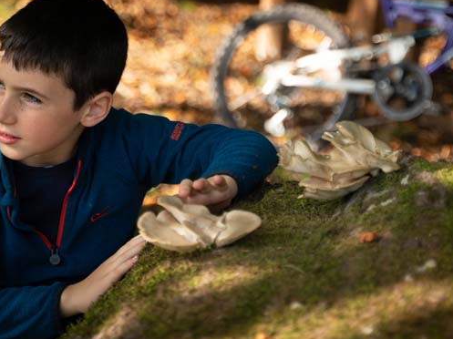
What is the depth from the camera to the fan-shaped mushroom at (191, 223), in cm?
203.5
